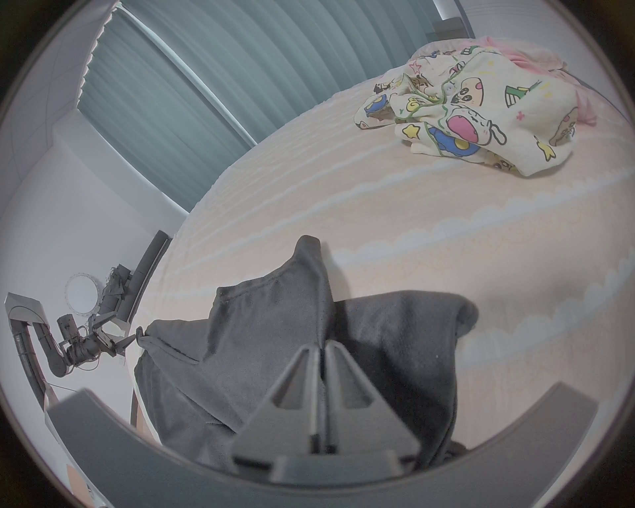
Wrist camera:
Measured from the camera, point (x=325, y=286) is 0.114 metres away.
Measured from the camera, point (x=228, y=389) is 0.108 metres away.
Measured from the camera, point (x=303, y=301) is 0.120 metres away.
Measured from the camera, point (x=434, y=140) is 0.129 metres away.
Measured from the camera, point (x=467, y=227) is 0.093 metres away.
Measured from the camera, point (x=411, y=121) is 0.152 metres away.
